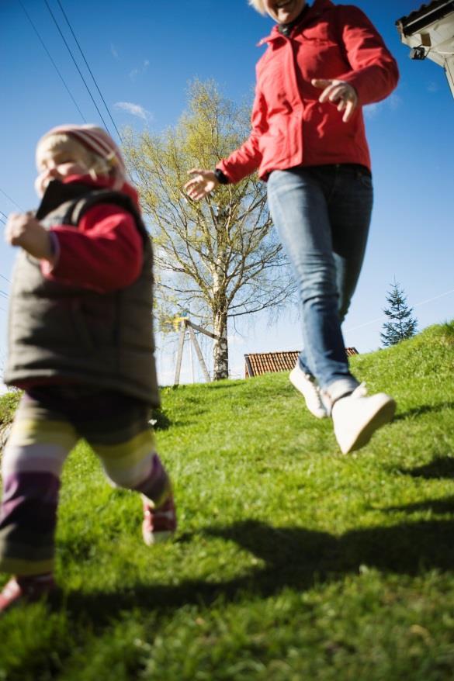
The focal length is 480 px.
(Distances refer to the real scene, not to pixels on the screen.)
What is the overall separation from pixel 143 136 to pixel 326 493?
69.2ft

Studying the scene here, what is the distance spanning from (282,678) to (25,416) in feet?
3.64

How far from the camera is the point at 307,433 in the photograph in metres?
3.97

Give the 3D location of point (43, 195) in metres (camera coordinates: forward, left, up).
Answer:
(1.83, 0.70, 0.56)

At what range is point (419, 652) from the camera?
1183mm

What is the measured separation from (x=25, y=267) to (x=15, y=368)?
0.38m

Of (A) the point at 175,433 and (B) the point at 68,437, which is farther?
(A) the point at 175,433

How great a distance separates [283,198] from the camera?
2.61 metres

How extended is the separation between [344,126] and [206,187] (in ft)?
3.60

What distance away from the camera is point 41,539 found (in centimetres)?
152

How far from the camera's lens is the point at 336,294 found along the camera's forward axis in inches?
98.2

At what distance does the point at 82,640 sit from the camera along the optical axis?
53.4 inches

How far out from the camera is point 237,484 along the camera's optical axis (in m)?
2.72

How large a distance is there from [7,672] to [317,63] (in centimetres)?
298

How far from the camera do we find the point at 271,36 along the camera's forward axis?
2861mm

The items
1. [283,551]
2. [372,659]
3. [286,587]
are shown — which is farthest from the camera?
[283,551]

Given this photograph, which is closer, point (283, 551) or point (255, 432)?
point (283, 551)

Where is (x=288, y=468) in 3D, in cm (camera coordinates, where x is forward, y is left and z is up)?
(297, -38, -80)

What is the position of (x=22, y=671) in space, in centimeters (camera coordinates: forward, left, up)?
(125, 54, -87)

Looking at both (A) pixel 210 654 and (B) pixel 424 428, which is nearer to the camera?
(A) pixel 210 654

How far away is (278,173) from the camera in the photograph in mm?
2660

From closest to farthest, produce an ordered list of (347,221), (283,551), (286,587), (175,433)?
1. (286,587)
2. (283,551)
3. (347,221)
4. (175,433)

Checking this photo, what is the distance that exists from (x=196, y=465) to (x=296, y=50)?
2.66 meters
